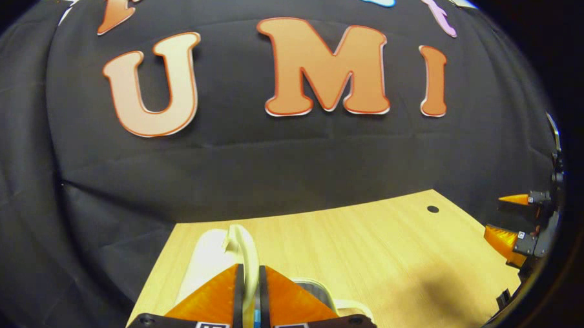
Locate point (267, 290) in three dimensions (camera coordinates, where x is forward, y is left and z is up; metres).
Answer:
(0.100, 0.011, -0.084)

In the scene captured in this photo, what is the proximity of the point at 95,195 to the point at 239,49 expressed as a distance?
74.5 centimetres

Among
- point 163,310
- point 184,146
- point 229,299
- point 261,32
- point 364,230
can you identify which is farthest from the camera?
point 364,230

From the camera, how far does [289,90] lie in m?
0.51

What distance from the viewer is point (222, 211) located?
655mm

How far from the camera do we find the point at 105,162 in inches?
18.75

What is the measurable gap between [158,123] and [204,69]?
213 millimetres

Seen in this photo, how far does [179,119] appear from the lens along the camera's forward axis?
0.49 m

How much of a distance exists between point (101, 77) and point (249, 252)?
27.63 inches

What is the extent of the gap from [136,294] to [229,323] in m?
0.97

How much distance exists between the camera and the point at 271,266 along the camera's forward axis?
496mm

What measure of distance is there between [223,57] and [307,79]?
0.733 ft

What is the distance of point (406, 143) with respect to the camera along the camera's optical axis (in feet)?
2.16

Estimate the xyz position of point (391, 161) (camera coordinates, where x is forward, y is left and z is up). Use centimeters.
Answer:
(67.8, -35.6, 1.7)

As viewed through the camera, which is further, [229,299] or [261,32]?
[261,32]

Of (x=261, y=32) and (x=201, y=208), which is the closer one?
(x=261, y=32)

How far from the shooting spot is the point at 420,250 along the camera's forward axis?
19.26 inches

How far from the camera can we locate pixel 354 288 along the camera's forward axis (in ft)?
1.31

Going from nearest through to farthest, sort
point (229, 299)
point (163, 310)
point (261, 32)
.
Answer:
point (229, 299), point (163, 310), point (261, 32)

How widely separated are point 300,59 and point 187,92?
30.9cm

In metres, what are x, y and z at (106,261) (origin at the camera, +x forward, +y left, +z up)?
(0.478, 0.714, -0.436)

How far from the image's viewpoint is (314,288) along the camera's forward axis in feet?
1.18

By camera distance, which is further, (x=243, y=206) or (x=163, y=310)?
(x=243, y=206)
